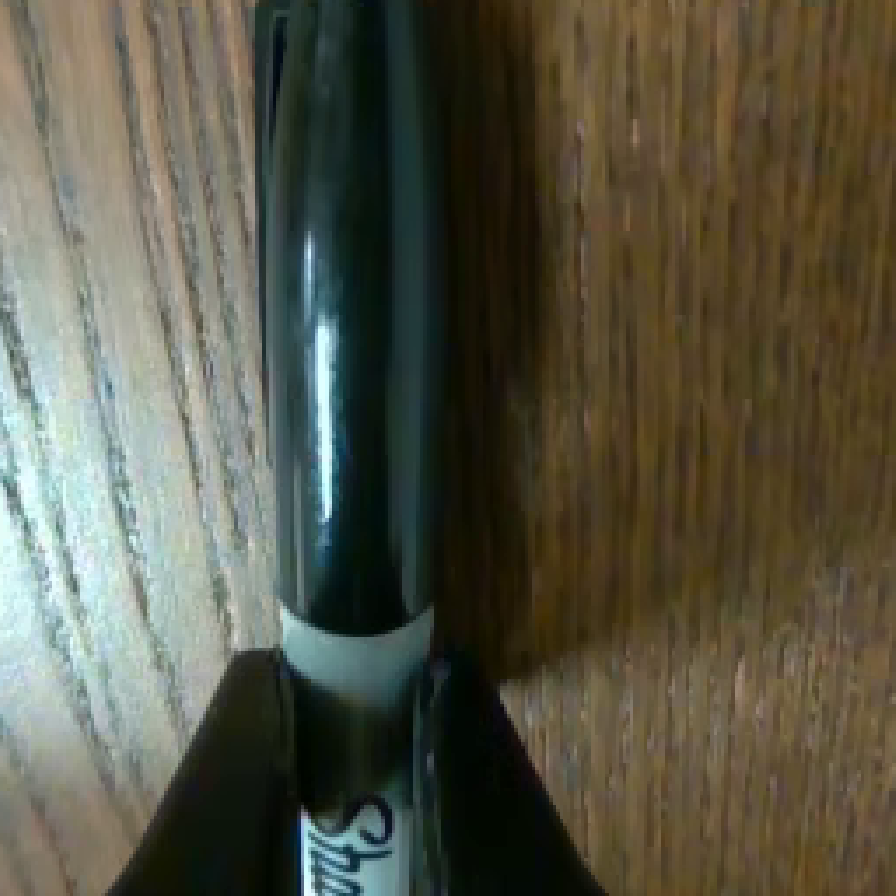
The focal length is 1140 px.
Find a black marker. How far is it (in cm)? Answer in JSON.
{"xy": [348, 127], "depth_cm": 7.2}
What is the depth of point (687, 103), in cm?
8.1
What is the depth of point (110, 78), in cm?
8.6
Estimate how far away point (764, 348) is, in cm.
8.8
